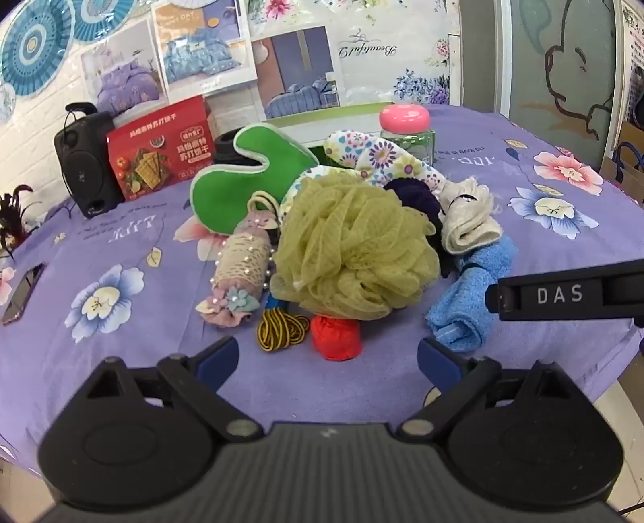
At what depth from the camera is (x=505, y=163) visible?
44.6 cm

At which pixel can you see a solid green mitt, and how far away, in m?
(250, 177), 0.306 m

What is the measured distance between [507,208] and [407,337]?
0.826ft

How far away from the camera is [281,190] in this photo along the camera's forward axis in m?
0.318

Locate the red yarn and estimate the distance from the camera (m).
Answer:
(335,337), 0.209 m

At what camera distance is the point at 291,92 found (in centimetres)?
59.5

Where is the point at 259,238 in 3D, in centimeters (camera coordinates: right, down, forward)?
(-7.2, -2.8, 29.2)

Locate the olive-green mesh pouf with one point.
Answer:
[354,250]

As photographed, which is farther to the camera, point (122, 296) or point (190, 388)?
point (122, 296)

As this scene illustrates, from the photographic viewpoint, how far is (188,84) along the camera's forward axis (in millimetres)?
513

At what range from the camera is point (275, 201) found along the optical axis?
12.71 inches

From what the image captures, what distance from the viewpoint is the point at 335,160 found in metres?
0.323

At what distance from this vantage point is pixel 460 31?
538 mm

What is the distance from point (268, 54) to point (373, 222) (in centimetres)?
57.3

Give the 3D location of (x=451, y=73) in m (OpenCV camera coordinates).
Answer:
(0.312, -0.503, 0.616)

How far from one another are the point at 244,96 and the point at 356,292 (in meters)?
0.610

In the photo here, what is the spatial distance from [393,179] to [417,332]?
0.169 m

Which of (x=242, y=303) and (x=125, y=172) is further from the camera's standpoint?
(x=125, y=172)

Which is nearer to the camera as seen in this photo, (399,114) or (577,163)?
(399,114)

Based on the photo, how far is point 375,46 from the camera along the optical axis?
1.794 ft
